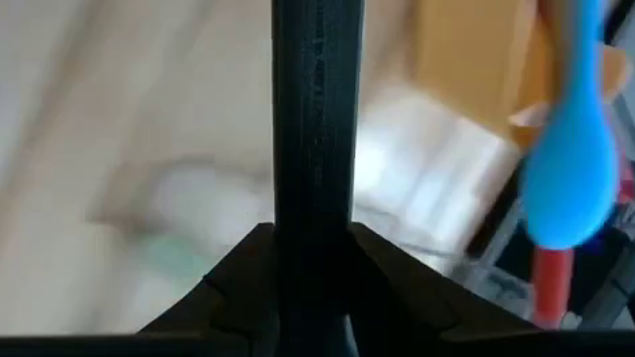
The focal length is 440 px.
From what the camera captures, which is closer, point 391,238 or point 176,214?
point 176,214

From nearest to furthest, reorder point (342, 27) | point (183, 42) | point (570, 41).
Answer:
point (342, 27), point (183, 42), point (570, 41)

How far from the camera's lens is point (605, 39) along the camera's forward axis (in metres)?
0.451

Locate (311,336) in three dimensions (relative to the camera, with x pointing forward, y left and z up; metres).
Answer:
(0.095, 0.002, -0.034)

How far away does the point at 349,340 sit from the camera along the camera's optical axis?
0.319 ft

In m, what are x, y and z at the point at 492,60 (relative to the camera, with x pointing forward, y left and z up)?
(0.248, -0.094, 0.064)

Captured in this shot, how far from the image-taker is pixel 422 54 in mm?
296

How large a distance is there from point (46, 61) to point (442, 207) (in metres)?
0.329

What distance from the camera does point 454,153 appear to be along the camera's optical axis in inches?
14.89

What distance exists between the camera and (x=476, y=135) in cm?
38.8

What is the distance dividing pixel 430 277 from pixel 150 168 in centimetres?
17.3

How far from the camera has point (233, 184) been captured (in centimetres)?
25.0

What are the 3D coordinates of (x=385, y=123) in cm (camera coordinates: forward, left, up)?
(31.0, -4.6, 3.8)

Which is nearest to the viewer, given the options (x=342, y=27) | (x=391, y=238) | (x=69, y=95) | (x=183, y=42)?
(x=342, y=27)

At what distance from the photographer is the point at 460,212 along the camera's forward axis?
0.425 m

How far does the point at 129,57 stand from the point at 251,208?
0.373ft

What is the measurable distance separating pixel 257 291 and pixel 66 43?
15.3 cm

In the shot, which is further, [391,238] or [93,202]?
[391,238]

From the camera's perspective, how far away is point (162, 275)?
0.242 m

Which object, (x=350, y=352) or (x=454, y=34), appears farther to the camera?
(x=454, y=34)

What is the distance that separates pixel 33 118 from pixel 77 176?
0.108ft

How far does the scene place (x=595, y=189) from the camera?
0.266m

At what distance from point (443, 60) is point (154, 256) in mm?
207
